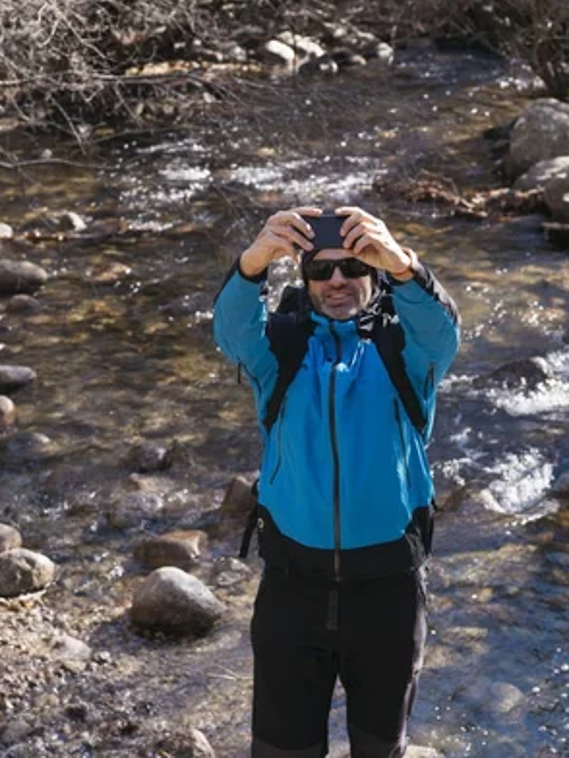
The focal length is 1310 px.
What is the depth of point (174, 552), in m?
6.504
